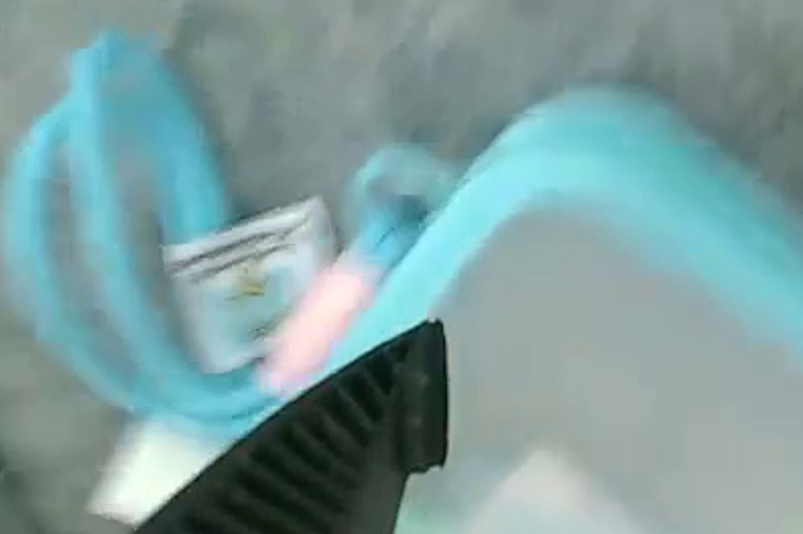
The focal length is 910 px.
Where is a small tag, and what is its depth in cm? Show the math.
Position in the image: (240, 277)
Edge pixels: (181, 314), (325, 265)
Size in the image = sqrt((325 - 181)^2 + (314 - 265)^2) = 152 px
True size ≈ 3.1 cm
Depth = focal length * true size / size in the image = 910 * 3.1 / 152 = 18.6 cm
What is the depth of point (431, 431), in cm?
12.3
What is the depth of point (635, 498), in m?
0.214
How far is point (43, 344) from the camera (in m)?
0.188
